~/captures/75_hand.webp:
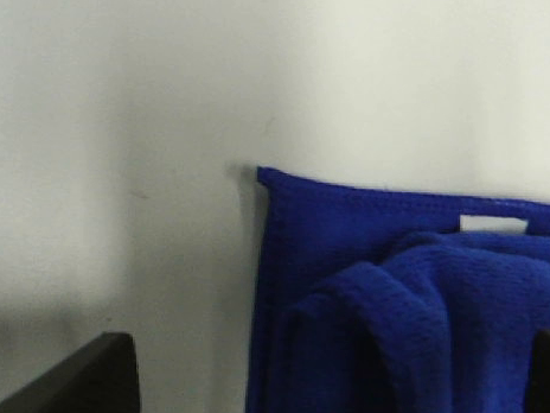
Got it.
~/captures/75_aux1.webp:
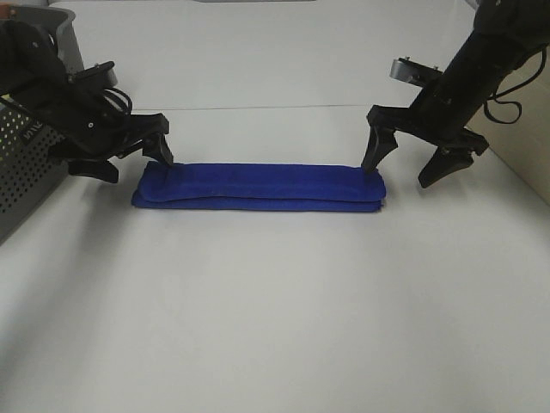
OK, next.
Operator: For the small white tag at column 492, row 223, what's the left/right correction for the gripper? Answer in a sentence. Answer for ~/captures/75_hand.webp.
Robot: To be in line with the small white tag at column 492, row 223, the fingertips should slide 2.0 inches to the right.
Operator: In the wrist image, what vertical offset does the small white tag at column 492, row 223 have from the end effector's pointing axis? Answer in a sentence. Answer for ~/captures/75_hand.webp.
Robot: The end-effector-frame vertical offset from the gripper line to the small white tag at column 492, row 223 comes out to 0.3 inches up.
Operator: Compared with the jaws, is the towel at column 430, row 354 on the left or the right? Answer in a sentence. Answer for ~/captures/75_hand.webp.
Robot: To reach the towel at column 430, row 354, the hand has to go right.
